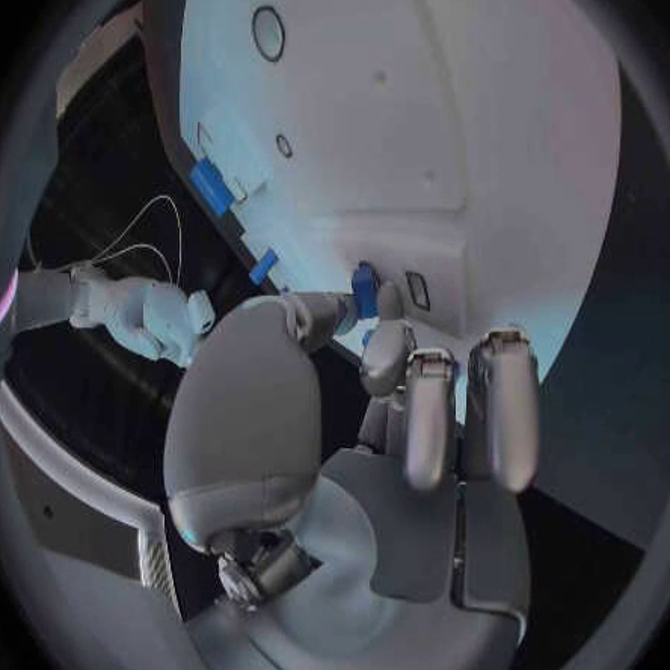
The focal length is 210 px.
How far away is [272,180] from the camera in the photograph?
137 millimetres

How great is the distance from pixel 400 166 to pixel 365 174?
0.059 feet

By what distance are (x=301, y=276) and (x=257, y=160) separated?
12.5cm

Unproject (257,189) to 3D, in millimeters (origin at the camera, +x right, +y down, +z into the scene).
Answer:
(-72, -105, 160)

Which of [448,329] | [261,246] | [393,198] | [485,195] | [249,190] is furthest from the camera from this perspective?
[261,246]

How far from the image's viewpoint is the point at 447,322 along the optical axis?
0.10 metres

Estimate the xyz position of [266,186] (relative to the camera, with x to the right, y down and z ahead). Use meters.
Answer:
(-0.061, -0.103, 0.154)

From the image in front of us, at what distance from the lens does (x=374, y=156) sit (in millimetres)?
66

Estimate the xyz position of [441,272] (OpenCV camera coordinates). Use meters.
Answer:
(0.049, -0.023, 0.084)

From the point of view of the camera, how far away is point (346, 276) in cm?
15.9

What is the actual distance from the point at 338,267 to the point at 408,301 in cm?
6.3

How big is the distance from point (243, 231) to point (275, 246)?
0.484 ft

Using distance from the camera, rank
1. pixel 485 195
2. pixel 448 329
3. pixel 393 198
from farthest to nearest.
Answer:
pixel 448 329
pixel 393 198
pixel 485 195

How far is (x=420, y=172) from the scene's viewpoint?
5.9 centimetres

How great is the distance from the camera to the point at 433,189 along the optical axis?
2.33 inches

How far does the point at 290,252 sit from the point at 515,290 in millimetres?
199

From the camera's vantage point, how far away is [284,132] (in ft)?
0.28

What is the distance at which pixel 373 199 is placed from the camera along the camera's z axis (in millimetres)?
83

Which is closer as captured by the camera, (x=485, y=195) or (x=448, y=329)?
(x=485, y=195)

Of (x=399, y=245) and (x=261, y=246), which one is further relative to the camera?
(x=261, y=246)

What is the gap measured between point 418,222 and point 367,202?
25 millimetres

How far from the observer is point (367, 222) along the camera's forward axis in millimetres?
107

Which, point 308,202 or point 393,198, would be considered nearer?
point 393,198
